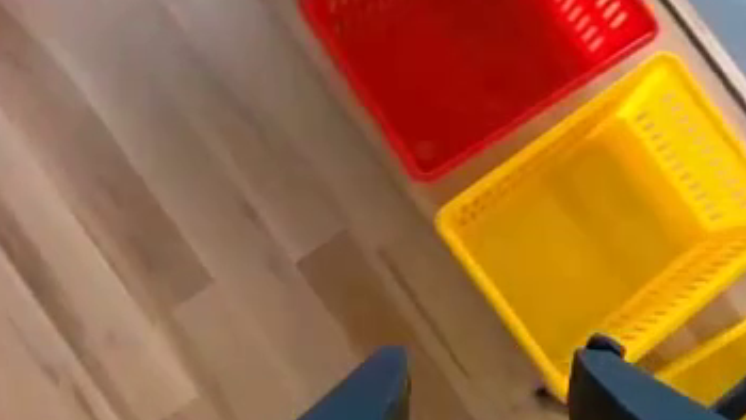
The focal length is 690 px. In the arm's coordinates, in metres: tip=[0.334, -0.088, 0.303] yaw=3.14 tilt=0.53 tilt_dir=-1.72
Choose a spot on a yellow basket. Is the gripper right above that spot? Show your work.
Yellow basket: pixel (608, 231)
Going straight down, the gripper lands at: (404, 372)
Error right in the picture ≈ 0.115 m
Error up in the picture ≈ 0.080 m
Picture right, in the arm's axes = (cos(yaw), sin(yaw)) = (cos(3.14), sin(3.14)) = (-1.000, 0.002)
Picture up, in the arm's axes = (-sin(yaw), cos(yaw)) = (-0.002, -1.000)
Move = error right × picture right + error up × picture up = 0.115 × (-1.000, 0.002) + 0.080 × (-0.002, -1.000) = (-0.115, -0.080) m
Target = tip + move = (0.334, -0.088) + (-0.115, -0.080) = (0.219, -0.168) m
Length of the move = √((-0.115)² + (-0.080)²) = 0.140 m
Lined up (within 0.02 m)? 0.140 ≥ 0.02, so no
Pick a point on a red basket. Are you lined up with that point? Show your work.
Red basket: pixel (480, 15)
Going straight down, the gripper lands at: (404, 372)
Error right in the picture ≈ 0.042 m
Error up in the picture ≈ 0.211 m
Picture right, in the arm's axes = (cos(yaw), sin(yaw)) = (cos(3.14), sin(3.14)) = (-1.000, 0.002)
Picture up, in the arm's axes = (-sin(yaw), cos(yaw)) = (-0.002, -1.000)
Move = error right × picture right + error up × picture up = 0.042 × (-1.000, 0.002) + 0.211 × (-0.002, -1.000) = (-0.042, -0.211) m
Target = tip + move = (0.334, -0.088) + (-0.042, -0.211) = (0.292, -0.299) m
Length of the move = √((-0.042)² + (-0.211)²) = 0.215 m
Lined up (within 0.02 m)? 0.215 ≥ 0.02, so no
